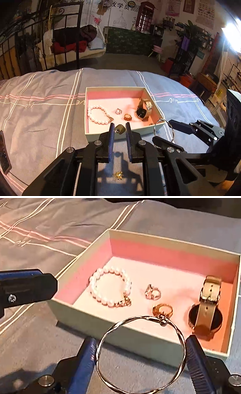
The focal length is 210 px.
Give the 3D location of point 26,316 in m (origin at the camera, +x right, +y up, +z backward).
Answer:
(-0.136, -0.031, -0.282)

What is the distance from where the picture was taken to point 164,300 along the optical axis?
26.2 cm

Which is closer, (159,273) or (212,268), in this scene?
(212,268)

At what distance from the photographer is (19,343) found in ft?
0.795

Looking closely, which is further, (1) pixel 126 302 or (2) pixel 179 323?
(1) pixel 126 302

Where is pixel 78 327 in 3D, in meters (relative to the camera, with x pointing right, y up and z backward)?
(-0.048, -0.036, -0.237)

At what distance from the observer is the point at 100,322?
201 mm

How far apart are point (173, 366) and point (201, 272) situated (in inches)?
5.68

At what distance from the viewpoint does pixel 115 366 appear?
0.209 metres

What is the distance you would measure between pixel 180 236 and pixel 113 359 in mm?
250

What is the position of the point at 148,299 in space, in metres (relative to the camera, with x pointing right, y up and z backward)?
(0.036, -0.005, -0.267)

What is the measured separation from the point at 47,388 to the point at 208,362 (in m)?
0.071

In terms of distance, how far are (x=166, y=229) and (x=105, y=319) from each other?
0.844 feet

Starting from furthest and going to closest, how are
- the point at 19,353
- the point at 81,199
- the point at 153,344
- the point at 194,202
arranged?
the point at 194,202, the point at 81,199, the point at 19,353, the point at 153,344

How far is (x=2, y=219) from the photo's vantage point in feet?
1.810

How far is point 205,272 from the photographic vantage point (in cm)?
27.5

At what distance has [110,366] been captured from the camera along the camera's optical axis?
0.209 meters

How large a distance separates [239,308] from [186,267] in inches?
3.77

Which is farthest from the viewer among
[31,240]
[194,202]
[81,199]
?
[194,202]

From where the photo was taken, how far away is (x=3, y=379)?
0.669 feet

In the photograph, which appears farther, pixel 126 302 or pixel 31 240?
pixel 31 240

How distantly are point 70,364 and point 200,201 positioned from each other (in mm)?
1896

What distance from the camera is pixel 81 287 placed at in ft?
0.944
